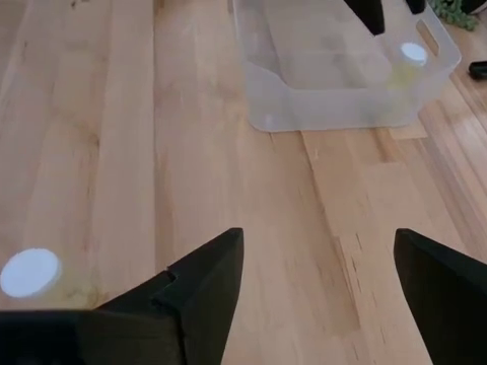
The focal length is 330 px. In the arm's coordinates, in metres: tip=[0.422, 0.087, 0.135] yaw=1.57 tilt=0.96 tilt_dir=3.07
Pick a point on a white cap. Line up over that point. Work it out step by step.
White cap: at (31, 272)
Going straight down, the gripper lands at: (288, 328)
Gap right in the image ~ -0.142 m
Gap up in the image ~ 0.014 m
Image right, in the arm's axes = (cos(yaw), sin(yaw)) = (cos(1.57), sin(1.57)) = (0.001, 1.000)
Image up, in the arm's axes = (-sin(yaw), cos(yaw)) = (-1.000, 0.001)
Move = gap right * image right + gap up * image up = -0.142 * (0.001, 1.000) + 0.014 * (-1.000, 0.001) = (-0.014, -0.142) m
New position = tip + move = (0.422, 0.087) + (-0.014, -0.142) = (0.408, -0.055) m
Distance to move = sqrt((-0.014)**2 + (-0.142)**2) = 0.143 m
Lined up before moving (within 0.02 m)? 0.143 >= 0.02, so no
